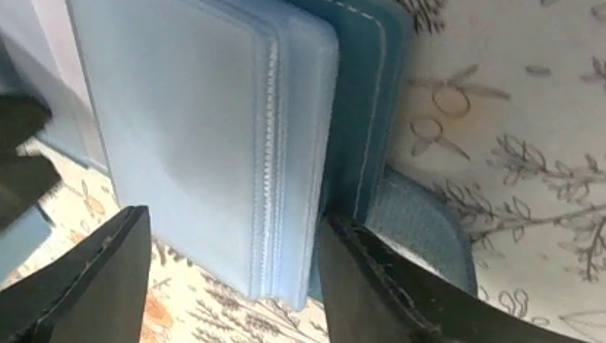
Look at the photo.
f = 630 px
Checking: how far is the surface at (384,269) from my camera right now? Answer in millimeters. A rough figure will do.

approx. 103 mm

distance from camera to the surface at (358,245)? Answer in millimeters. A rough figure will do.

approx. 116 mm

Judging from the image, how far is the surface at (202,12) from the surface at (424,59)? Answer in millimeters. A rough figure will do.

approx. 41 mm

